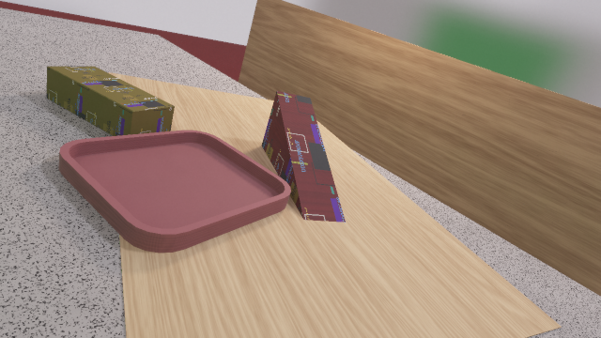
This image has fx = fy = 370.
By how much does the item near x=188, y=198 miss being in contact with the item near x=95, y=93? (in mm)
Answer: 8
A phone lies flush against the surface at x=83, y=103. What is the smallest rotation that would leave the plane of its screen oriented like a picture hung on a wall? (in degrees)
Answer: 0
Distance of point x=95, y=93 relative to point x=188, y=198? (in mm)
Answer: 177
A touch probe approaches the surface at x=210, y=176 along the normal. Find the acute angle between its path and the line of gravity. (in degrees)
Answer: 0
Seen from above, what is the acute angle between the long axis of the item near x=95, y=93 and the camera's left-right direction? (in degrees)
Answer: 27
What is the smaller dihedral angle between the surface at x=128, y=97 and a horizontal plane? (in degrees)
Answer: 0
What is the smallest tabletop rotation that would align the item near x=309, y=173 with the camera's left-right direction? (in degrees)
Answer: 70
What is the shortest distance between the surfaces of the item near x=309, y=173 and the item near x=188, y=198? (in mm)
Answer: 8
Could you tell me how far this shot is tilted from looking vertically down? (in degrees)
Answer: 67
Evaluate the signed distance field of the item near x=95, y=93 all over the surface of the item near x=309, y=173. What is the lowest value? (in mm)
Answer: 123
